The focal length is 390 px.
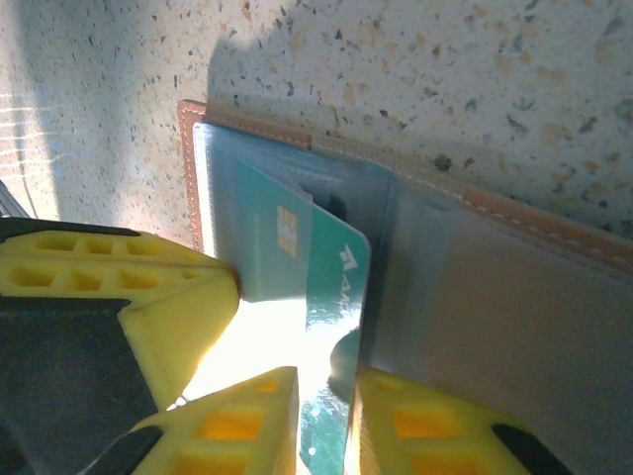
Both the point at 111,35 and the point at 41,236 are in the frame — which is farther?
the point at 111,35

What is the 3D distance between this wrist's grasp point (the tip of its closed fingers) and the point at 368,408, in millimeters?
26

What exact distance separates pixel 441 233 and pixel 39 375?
0.09 meters

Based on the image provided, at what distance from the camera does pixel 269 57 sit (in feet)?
0.34

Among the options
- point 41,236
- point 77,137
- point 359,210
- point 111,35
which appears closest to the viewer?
point 359,210

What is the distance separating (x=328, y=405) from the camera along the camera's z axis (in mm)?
101

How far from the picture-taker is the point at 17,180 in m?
0.40

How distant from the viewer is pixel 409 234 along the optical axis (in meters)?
0.09

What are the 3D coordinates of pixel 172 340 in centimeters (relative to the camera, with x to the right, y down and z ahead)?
(-3.8, 2.6, 10.1)

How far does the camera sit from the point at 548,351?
72mm

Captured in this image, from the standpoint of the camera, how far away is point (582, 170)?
0.06 m

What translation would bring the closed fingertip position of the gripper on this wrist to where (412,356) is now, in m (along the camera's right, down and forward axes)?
(0.022, -0.006, 0.002)

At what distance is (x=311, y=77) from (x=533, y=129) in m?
0.05

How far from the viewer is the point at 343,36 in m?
0.09

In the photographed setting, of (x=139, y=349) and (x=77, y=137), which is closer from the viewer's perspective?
(x=139, y=349)

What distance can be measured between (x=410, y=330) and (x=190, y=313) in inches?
2.31

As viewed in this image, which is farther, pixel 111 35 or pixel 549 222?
pixel 111 35

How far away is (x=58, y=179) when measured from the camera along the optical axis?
28.8 centimetres

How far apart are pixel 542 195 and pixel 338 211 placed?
4.2 centimetres

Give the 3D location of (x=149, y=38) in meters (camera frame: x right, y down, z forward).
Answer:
(-0.061, -0.074, 0.140)

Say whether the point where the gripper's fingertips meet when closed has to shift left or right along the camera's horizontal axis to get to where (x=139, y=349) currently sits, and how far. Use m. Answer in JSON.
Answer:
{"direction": "left", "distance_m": 0.045}

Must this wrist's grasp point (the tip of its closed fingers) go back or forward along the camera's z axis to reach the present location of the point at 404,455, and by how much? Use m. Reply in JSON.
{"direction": "back", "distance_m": 0.038}

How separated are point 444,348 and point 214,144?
0.290ft

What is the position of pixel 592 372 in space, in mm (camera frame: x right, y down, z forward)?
(49, 23, 68)

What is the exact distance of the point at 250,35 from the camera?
0.10m

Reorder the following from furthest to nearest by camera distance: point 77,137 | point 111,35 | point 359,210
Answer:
point 77,137 → point 111,35 → point 359,210

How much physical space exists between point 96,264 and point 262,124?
0.06 meters
